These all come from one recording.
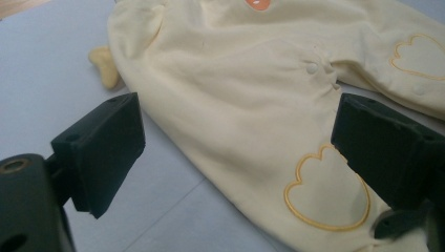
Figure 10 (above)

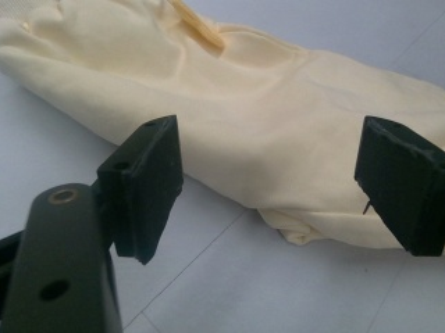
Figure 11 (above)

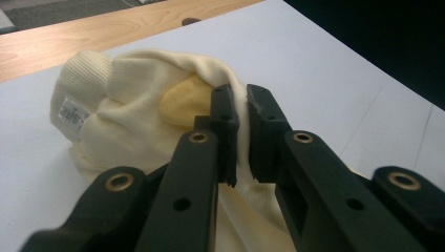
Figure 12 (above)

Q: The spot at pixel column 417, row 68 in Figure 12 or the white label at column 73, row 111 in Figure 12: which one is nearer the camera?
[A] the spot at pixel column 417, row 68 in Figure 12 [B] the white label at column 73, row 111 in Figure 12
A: B
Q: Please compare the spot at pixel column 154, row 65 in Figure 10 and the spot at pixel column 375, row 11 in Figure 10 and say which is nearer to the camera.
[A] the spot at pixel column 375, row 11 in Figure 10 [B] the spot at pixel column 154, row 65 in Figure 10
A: B
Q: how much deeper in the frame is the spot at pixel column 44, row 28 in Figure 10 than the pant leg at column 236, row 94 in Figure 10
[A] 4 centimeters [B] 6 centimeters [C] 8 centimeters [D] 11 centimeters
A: B
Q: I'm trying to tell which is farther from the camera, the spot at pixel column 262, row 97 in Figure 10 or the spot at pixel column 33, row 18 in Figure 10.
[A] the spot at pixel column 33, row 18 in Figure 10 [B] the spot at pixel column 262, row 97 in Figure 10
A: A
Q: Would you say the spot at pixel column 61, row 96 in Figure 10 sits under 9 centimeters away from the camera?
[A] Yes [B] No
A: B
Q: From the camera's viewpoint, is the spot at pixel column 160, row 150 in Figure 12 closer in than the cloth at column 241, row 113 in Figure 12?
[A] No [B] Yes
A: A
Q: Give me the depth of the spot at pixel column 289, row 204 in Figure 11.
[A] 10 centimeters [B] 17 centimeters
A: B
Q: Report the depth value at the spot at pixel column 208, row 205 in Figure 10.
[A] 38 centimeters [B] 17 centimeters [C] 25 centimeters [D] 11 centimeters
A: B
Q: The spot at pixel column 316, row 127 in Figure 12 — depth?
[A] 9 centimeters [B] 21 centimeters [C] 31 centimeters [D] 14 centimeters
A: C
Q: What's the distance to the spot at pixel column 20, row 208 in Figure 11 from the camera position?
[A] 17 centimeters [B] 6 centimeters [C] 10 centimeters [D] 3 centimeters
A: A
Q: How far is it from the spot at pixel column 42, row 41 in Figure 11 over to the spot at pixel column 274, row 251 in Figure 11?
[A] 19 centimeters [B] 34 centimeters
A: A
